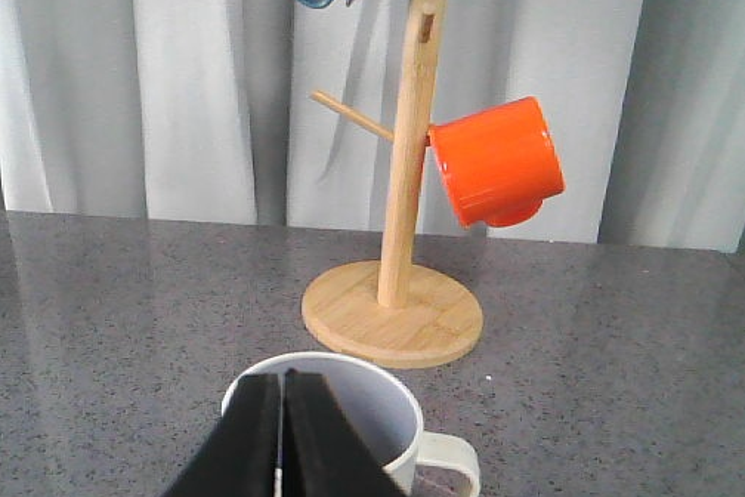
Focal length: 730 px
Measured left/right from the fingertips, the cup seen at (x=497, y=160) sits 13 cm right.
